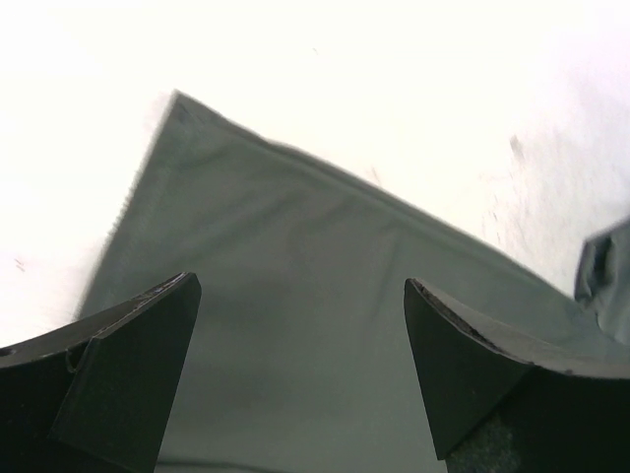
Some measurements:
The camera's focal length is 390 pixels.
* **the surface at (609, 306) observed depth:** 38 centimeters
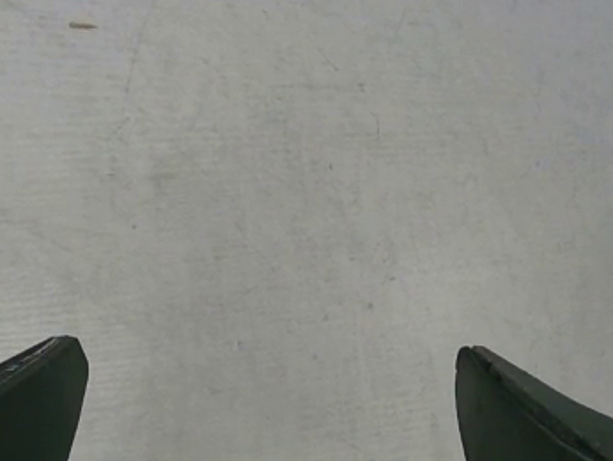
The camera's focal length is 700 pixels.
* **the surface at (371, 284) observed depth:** 35 centimeters
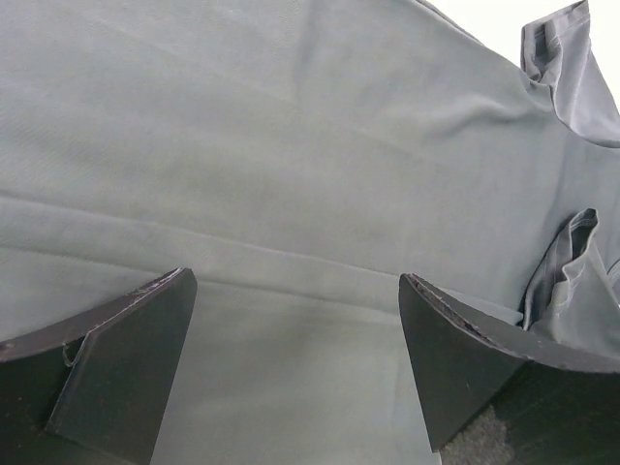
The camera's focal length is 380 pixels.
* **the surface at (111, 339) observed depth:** 9 centimeters
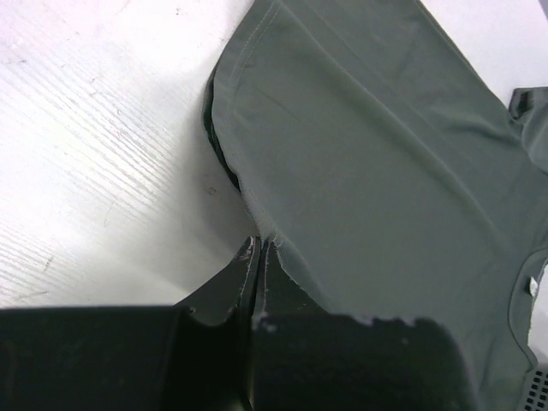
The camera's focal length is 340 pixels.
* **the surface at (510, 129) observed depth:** 46 centimeters
